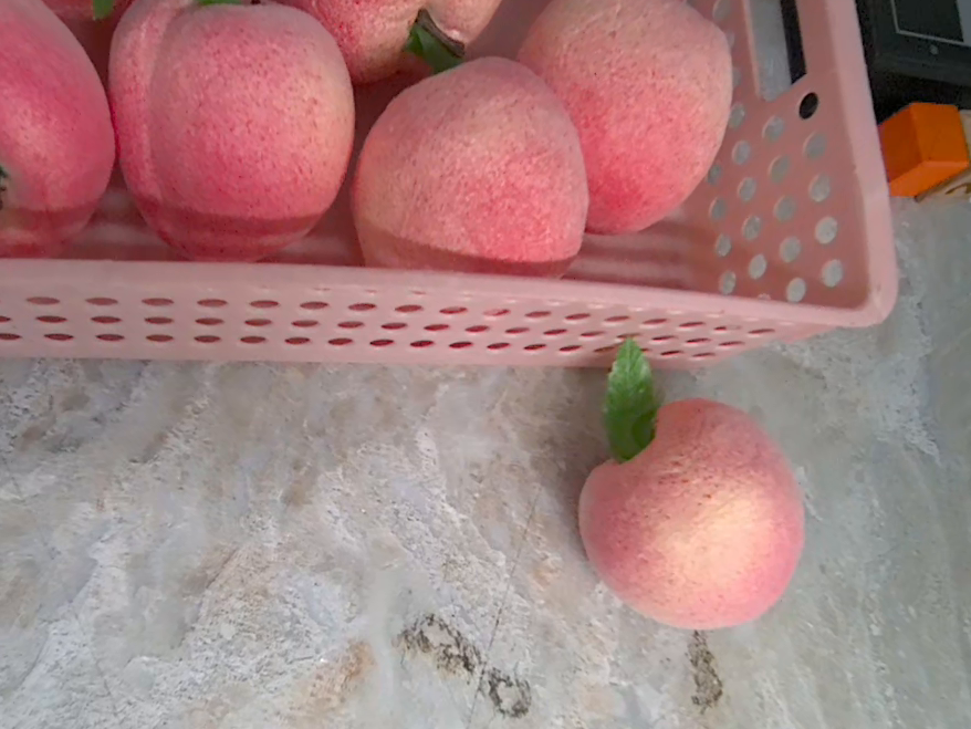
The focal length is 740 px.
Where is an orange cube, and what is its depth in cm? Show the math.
Location: (925, 136)
Edges: (915, 104), (933, 188)
Size in the image = √((933 - 915)² + (188 - 104)²) = 86 px
True size ≈ 3.8 cm
Depth = focal length × true size / size in the image = 740 × 3.8 / 86 = 32.7 cm
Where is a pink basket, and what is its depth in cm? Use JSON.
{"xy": [770, 261], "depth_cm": 28.3}
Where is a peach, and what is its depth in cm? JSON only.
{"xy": [622, 49], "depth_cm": 24.4}
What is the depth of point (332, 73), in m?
0.222
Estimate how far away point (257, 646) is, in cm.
25.1
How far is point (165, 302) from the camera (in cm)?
19.5
